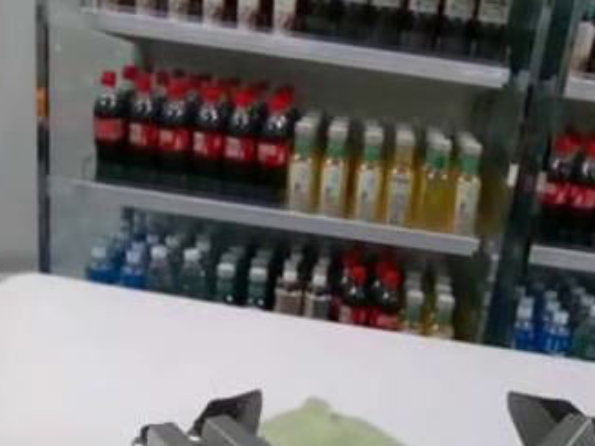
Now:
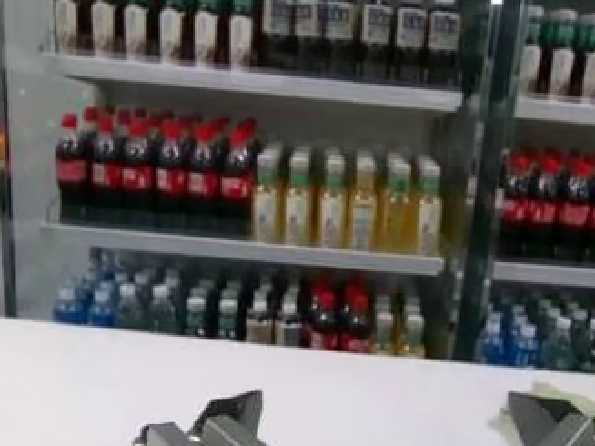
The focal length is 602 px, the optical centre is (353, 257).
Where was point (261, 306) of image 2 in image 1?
[291, 276]
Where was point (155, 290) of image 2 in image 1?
[186, 253]
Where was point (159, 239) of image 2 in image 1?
[192, 202]
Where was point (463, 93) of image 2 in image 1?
[510, 69]
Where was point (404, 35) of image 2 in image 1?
[453, 5]
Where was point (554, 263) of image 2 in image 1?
[592, 250]
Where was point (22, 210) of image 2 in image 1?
[59, 166]
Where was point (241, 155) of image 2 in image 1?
[279, 122]
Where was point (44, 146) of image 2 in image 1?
[83, 103]
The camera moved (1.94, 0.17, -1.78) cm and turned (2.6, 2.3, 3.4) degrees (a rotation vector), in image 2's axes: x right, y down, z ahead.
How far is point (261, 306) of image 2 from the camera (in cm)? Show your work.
In image 1: (291, 276)
Lens distortion: small
Without the rotation = (291, 276) rotated by (-2.6, -2.3, -3.4) degrees = (268, 308)
Parallax in x = 268 - 261 = 7 px, too small to triangulate
Estimated depth ≈ 136.8 cm
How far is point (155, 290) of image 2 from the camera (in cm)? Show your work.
In image 1: (186, 253)
Lens distortion: small
Without the rotation = (186, 253) rotated by (-2.6, -2.3, -3.4) degrees = (160, 291)
Parallax in x = 160 - 155 = 5 px, too small to triangulate
Estimated depth ≈ 135.5 cm
